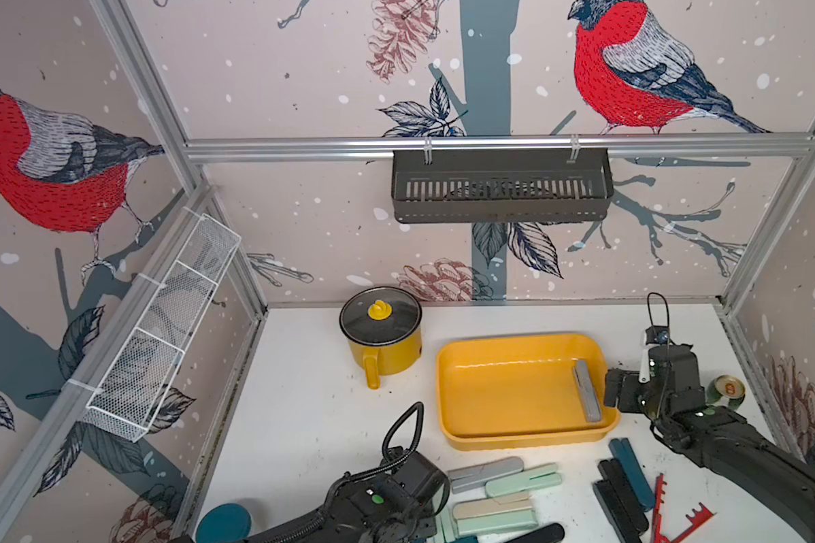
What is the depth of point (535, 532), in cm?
85.5
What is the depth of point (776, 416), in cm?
107.9
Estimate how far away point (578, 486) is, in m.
0.926
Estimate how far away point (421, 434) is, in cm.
71.2
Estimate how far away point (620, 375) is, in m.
0.821
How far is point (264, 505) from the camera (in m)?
0.911
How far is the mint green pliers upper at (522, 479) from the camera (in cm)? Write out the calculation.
Edges: (483, 487), (560, 471)
Real size ≈ 14.8 cm
Apparent size = √((560 - 483)² + (487 - 471)²) = 79 px
Focal length ≈ 490 px
Depth = focal length · real size / apparent size = 490 · 14.8 / 79 = 91.8 cm
